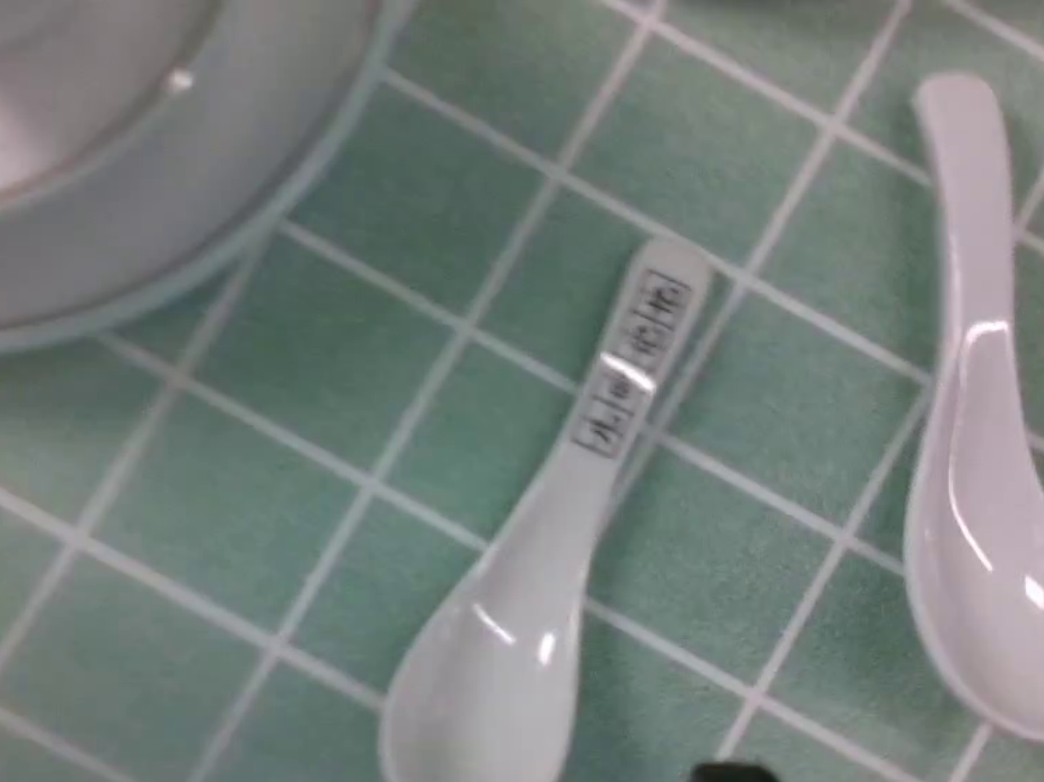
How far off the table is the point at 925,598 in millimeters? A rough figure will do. Its height is 17 mm.
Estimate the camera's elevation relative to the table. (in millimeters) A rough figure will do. The camera is at 272 mm.
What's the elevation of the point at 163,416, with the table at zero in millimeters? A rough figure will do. It's 0 mm up.
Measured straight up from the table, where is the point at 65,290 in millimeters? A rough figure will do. It's 20 mm up.
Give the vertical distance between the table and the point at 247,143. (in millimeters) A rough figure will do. It's 19 mm up.
